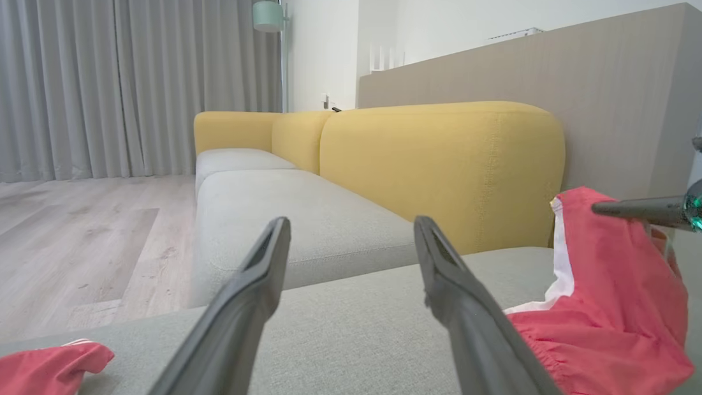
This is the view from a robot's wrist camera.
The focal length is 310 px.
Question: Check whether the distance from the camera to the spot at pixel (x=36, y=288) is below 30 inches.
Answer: no

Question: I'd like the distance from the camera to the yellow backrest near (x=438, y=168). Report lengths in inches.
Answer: 34.2

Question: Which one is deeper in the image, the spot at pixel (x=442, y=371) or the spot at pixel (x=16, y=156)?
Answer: spot at pixel (x=16, y=156)

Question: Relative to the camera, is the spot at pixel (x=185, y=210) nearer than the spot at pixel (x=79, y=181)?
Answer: yes

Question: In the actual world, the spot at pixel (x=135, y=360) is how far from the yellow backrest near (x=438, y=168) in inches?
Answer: 30.4

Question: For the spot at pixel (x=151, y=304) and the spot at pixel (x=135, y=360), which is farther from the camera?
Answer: spot at pixel (x=151, y=304)

